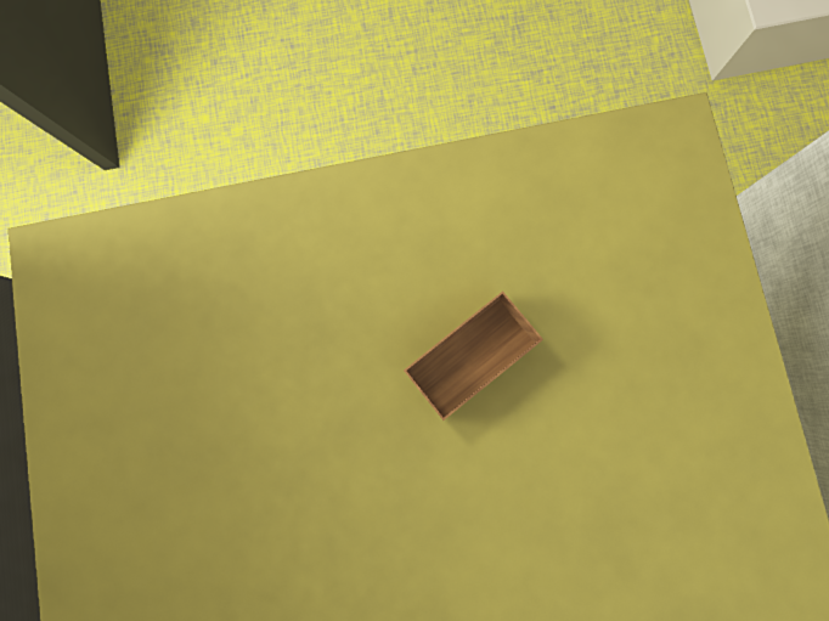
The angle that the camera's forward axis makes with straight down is 10 deg.
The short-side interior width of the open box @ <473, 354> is 5 centimetres.
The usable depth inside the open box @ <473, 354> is 3 centimetres.
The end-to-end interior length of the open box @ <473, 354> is 10 centimetres.
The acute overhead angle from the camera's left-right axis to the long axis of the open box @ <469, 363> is 38 deg.
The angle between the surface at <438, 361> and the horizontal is 1 deg.
